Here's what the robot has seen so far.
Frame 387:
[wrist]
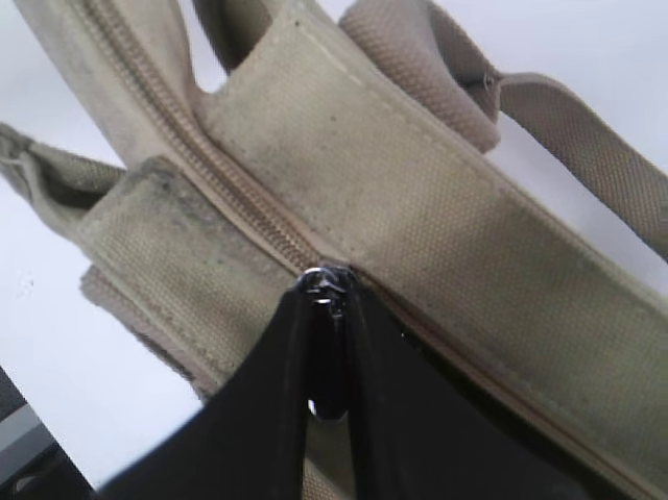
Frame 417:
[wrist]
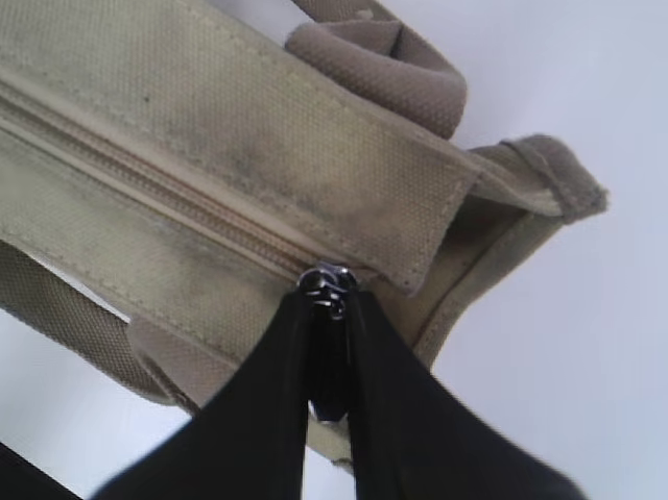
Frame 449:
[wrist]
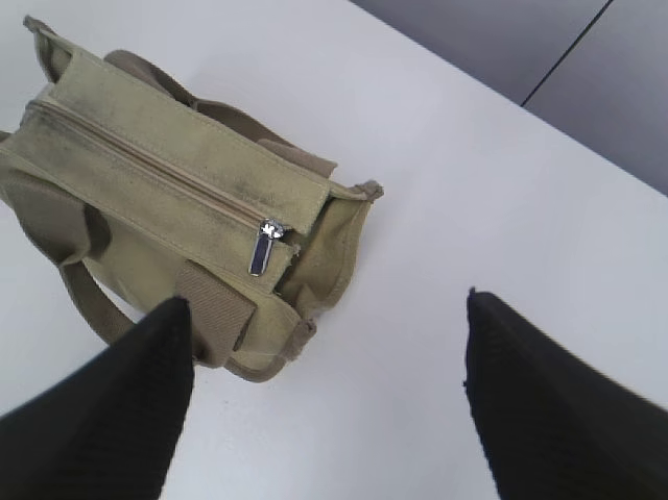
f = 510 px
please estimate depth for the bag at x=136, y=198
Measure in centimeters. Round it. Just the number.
32
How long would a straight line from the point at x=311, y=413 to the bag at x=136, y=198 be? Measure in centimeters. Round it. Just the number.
23
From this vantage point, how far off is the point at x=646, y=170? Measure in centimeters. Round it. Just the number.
72
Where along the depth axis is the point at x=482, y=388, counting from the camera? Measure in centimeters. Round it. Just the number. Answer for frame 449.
11
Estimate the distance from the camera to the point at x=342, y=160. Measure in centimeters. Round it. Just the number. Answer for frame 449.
50
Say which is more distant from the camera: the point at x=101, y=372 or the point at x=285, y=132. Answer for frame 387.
point at x=101, y=372
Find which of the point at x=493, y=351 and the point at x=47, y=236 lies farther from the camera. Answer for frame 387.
point at x=47, y=236
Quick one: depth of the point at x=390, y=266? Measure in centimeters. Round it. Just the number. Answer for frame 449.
47
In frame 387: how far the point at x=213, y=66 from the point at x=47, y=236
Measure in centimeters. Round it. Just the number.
14
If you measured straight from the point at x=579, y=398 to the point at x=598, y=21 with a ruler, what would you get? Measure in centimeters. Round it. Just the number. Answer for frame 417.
21
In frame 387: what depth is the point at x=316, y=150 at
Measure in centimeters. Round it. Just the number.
11
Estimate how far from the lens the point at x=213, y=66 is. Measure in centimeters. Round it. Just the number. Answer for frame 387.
28
